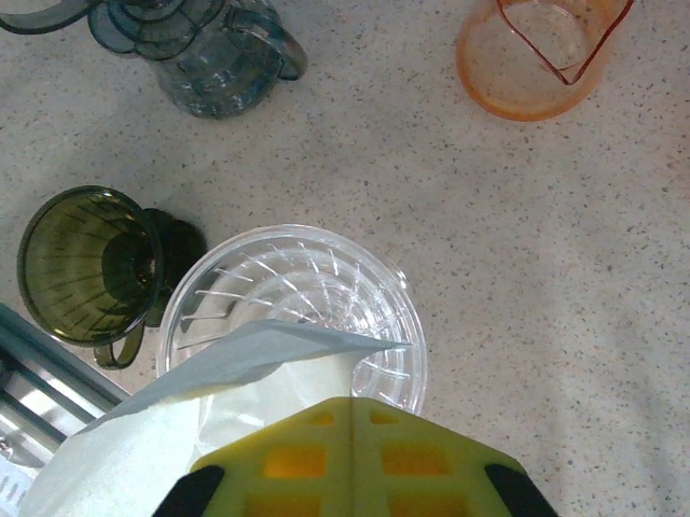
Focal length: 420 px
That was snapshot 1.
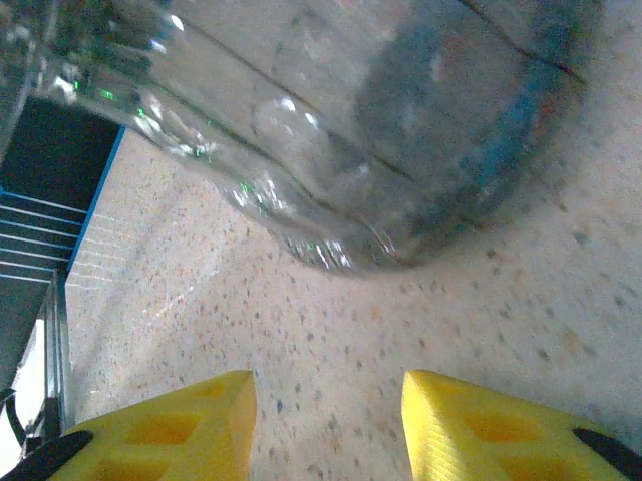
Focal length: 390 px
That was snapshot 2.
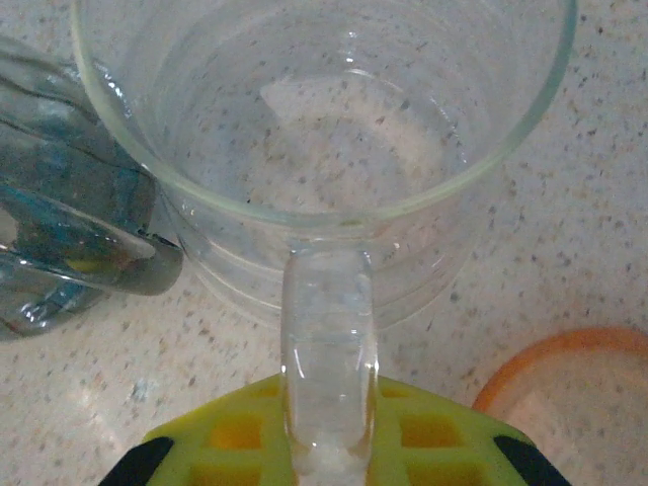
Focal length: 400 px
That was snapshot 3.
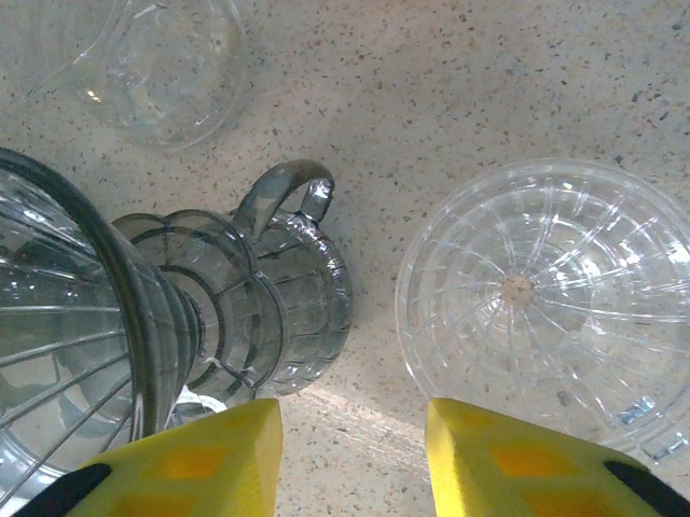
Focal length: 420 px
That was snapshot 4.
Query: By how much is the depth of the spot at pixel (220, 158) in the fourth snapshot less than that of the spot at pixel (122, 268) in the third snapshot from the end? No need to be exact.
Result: 4 cm.
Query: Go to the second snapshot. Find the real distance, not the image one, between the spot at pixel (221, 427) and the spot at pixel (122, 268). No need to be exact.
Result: ~28 cm.
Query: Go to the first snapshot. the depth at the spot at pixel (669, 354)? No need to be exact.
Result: ~30 cm.
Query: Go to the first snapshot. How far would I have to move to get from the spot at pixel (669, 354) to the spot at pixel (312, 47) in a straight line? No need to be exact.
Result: ~35 cm.
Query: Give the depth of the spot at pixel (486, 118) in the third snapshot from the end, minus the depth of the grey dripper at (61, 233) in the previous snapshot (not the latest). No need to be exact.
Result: -4 cm.
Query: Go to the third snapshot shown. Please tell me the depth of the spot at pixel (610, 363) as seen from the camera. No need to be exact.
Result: ~14 cm.
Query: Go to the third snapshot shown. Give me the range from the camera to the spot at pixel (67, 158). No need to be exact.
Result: ~12 cm.
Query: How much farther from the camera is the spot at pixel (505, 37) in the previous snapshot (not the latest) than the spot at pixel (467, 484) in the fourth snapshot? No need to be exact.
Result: 10 cm.
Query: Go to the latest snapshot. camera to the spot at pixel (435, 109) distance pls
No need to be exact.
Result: ~23 cm.
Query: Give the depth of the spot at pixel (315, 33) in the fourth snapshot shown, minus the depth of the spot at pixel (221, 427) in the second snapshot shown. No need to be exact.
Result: 18 cm.
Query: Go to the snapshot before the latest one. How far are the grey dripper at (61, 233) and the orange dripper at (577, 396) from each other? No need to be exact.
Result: ~18 cm.
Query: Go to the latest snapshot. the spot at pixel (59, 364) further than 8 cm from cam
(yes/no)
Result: Yes.
